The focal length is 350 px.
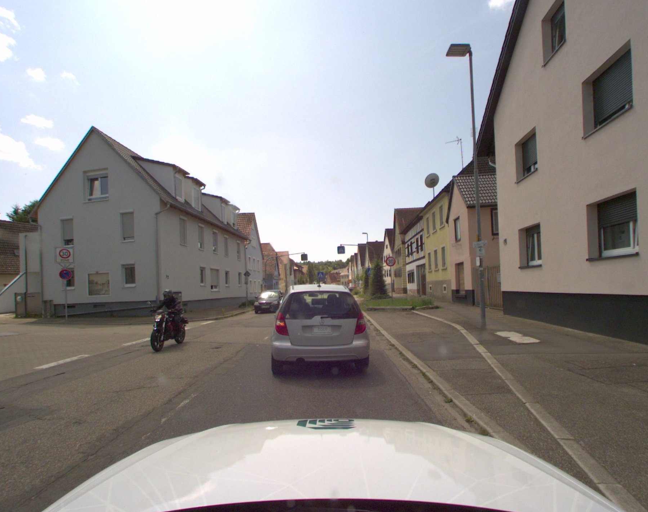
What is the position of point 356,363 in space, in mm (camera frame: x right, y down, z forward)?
(585, 1923, 6190)

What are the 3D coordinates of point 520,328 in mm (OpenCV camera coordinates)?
(5400, 1985, 9575)

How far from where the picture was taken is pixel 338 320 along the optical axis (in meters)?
5.94

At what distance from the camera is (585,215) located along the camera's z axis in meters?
8.32

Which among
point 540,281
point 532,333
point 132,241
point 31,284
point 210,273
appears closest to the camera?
point 532,333

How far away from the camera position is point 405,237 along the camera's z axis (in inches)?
1583

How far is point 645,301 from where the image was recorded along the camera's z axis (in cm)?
660

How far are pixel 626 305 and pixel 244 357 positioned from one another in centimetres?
794

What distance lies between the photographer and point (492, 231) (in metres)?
18.5

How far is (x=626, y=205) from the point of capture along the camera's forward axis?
7407 millimetres

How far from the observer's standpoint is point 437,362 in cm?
659

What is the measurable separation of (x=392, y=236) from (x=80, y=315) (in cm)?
4538

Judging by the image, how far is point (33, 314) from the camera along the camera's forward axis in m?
21.9

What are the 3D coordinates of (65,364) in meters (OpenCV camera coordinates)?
(-5.46, 2.28, 7.17)

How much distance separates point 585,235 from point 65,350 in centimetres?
1335

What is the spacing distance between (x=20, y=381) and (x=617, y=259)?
11.5m

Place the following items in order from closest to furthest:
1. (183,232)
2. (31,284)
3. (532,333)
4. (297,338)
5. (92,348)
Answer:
(297,338), (532,333), (92,348), (183,232), (31,284)

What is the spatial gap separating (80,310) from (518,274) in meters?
23.5

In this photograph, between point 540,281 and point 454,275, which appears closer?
point 540,281

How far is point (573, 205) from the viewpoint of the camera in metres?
8.79

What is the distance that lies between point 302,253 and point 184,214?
76.0 ft

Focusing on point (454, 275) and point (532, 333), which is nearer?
point (532, 333)
